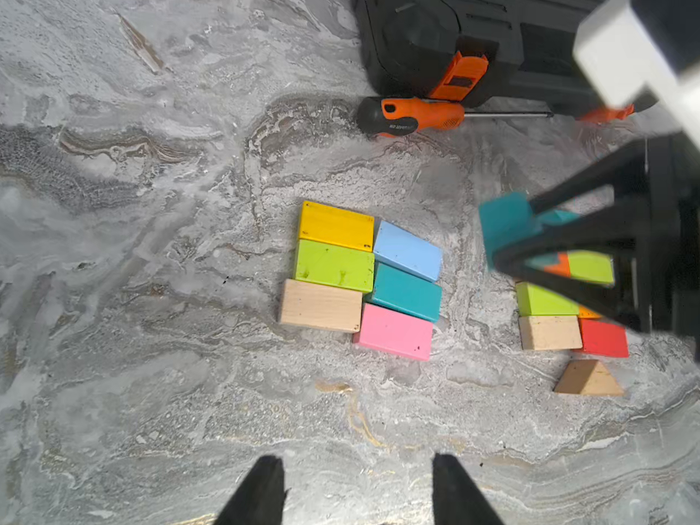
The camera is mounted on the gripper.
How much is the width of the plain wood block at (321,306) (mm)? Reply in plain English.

Side to side, the width of the plain wood block at (321,306) is about 30 mm.

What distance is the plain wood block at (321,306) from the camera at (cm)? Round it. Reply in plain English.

The range from the camera to the plain wood block at (321,306) is 27 cm.

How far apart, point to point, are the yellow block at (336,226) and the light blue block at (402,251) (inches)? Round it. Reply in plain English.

The distance separating the yellow block at (336,226) and the light blue block at (402,251) is roughly 2 in.

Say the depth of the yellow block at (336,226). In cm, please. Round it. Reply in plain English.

The camera is separated from the yellow block at (336,226) by 29 cm.

